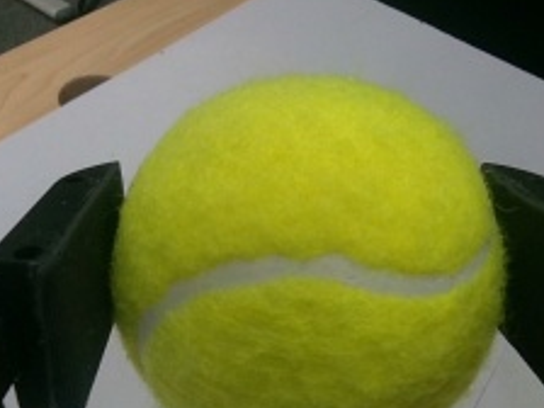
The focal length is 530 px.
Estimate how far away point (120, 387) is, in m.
0.23
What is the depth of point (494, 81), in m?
0.42
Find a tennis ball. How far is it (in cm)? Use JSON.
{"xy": [309, 275], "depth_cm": 7.3}
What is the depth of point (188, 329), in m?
0.08
